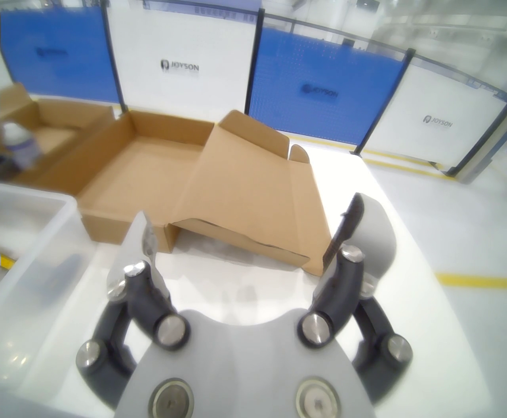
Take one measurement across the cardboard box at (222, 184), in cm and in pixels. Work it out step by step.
Physical size ≈ 48.7 cm
Edge pixels: (61, 159), (319, 199)
Apparent size = √((319 - 61)² + (199 - 159)²) = 261 px
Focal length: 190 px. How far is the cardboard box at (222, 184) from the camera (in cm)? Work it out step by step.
Distance = focal length · physical size / apparent size = 190 · 48.7 / 261 = 35.5 cm
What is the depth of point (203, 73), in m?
2.009
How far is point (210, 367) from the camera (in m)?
0.051
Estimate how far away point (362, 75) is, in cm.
192.2
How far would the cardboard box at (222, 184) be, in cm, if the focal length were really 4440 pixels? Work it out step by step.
Distance = focal length · physical size / apparent size = 4440 · 48.7 / 261 = 828.5 cm
